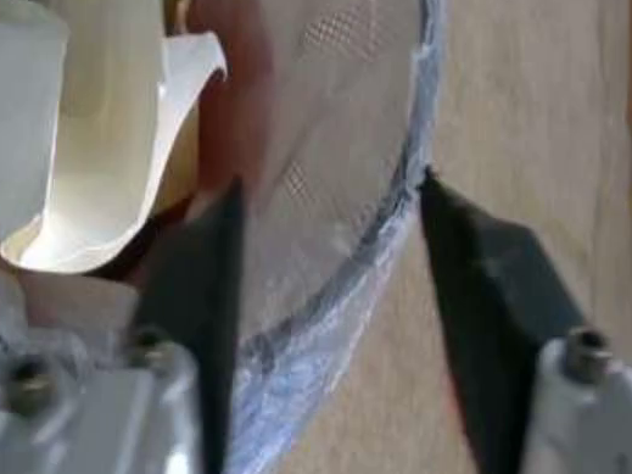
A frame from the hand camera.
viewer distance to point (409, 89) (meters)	0.24
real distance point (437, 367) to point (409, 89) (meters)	0.75
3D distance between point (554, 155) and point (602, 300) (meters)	0.36
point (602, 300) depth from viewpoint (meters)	1.49
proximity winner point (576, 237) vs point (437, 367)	point (437, 367)
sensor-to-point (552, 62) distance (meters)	1.32
